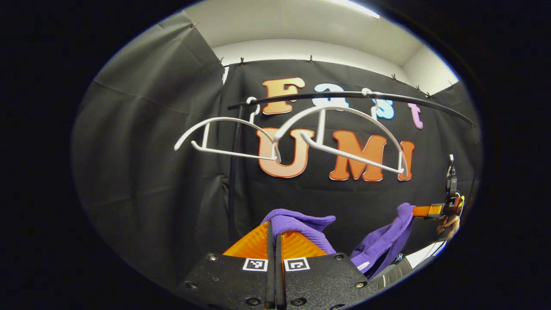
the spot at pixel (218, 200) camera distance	749 mm
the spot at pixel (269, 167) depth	792 mm
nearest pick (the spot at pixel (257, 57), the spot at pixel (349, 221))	the spot at pixel (349, 221)
